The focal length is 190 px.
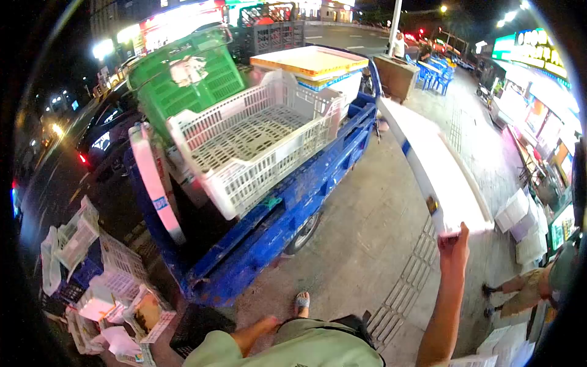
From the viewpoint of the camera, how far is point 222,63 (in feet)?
2.041

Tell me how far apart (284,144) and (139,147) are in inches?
23.10

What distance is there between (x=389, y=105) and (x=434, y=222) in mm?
489

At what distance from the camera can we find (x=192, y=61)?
53.5 cm

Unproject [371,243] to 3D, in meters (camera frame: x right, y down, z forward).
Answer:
(0.690, 0.576, 1.672)

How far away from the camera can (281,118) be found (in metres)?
0.808

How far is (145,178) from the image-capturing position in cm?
57.5

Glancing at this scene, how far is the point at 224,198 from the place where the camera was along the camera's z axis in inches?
18.42

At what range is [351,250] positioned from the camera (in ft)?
5.341

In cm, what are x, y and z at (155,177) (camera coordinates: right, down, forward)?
(-59.2, -2.8, 60.3)

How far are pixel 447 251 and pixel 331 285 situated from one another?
1.240 meters

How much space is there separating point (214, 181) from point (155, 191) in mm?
475

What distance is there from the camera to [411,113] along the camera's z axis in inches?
28.88

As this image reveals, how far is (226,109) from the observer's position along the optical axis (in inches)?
26.51

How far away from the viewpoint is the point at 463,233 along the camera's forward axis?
13.09 inches

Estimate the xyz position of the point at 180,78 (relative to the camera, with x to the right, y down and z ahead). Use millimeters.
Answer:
(-460, -406, 525)
